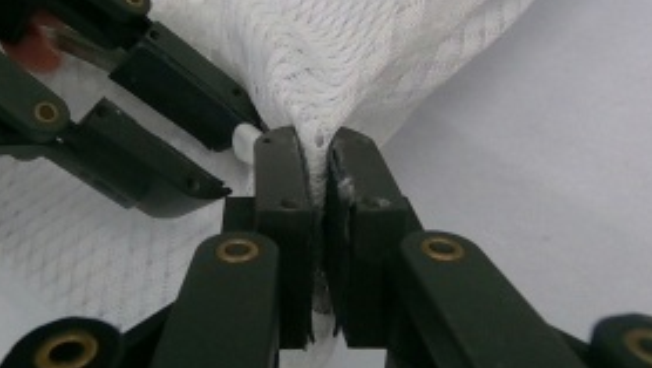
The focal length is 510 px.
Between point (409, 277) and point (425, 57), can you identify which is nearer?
point (409, 277)

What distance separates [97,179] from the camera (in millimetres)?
126

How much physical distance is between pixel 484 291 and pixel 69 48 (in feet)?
0.454

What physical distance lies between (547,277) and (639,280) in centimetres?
2.4

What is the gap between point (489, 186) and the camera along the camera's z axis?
0.529 feet

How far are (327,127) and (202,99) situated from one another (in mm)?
43

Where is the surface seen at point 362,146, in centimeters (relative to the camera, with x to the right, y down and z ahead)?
(0.7, -0.7, 9.8)

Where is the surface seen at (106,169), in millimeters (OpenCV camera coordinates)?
(-55, -3, 122)

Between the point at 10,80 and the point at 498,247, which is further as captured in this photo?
the point at 498,247

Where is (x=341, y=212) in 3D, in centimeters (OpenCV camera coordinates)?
(0.2, 0.4, 8.3)

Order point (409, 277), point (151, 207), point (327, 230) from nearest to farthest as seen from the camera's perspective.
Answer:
point (409, 277), point (327, 230), point (151, 207)

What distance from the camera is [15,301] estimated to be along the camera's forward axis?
16.2 cm

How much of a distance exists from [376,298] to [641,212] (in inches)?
4.39

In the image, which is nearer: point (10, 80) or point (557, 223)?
point (10, 80)

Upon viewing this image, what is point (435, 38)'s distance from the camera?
0.469 feet

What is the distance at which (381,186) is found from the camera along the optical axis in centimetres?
8.4

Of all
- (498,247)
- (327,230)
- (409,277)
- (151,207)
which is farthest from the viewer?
(498,247)

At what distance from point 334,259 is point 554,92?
4.58 inches

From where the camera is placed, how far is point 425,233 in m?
0.077

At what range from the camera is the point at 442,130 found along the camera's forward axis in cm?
16.8

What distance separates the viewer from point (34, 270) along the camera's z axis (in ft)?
0.539

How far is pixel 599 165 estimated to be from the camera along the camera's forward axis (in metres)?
0.160

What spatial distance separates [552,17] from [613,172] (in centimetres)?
5.7
